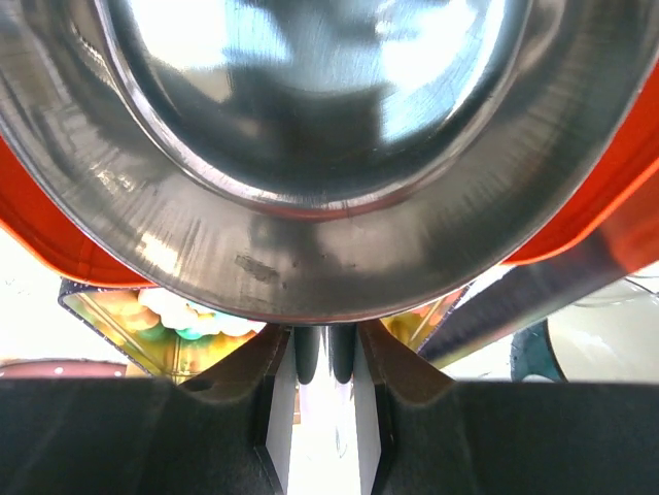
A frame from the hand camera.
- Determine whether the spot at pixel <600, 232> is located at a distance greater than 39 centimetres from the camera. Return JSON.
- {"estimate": false}
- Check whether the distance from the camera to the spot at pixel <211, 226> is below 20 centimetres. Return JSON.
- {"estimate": true}
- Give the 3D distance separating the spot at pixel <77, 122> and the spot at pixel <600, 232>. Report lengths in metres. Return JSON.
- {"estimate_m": 0.18}
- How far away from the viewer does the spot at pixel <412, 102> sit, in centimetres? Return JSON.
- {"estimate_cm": 11}
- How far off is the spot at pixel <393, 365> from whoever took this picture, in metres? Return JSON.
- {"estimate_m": 0.08}
